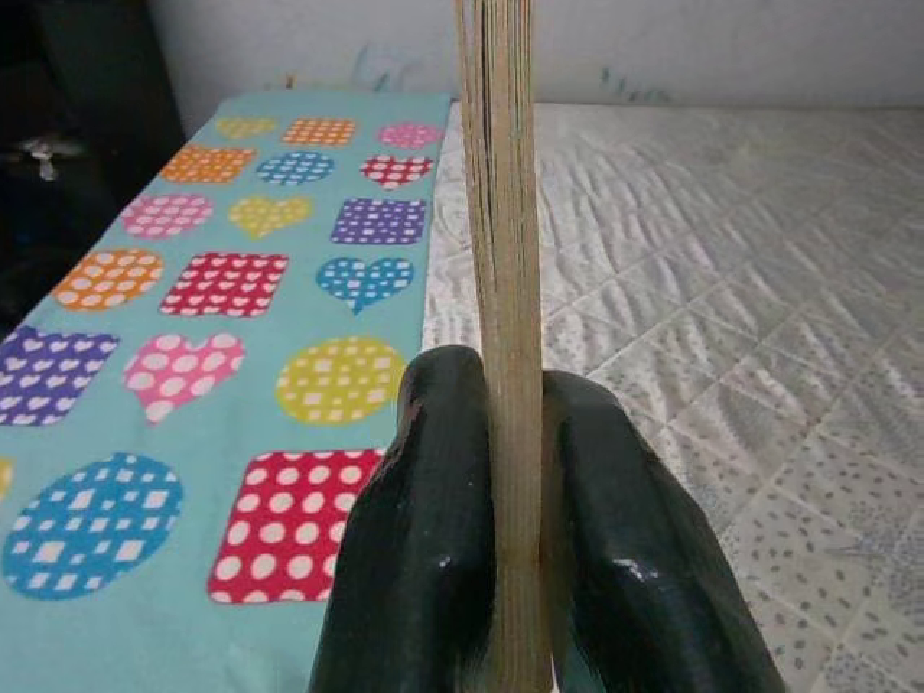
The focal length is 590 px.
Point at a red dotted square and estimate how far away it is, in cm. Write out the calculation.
Position in the image: (233, 285)
Edge pixels: (176, 283), (277, 286)
Size in the image = √((277 − 176)² + (286 − 283)²) = 101 px
Actual size ≈ 13.1 cm
Distance from the camera = focal length × actual size ÷ size in the image = 590 × 13.1 ÷ 101 = 76.5 cm
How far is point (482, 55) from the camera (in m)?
0.08
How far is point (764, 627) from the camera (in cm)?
42.8
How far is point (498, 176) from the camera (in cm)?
7.6
